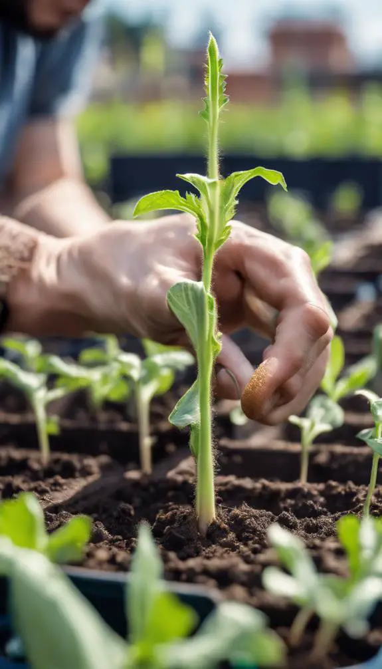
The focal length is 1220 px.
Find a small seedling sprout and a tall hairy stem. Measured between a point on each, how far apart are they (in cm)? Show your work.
Small seedling sprout: pixel (198, 292), depth ≈ 49.1 cm
Tall hairy stem: pixel (210, 334), depth ≈ 50.9 cm
Offset in the image plane ≈ 1.7 cm
Depth offset = 50.9 - 49.1 = 1.8 cm
Total distance = √(offset in the image plane² + depth offset²) = √(1.7² + 1.8²) = 2.5 cm
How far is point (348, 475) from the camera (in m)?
0.652
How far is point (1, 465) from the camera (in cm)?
68.7
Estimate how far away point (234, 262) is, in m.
0.621
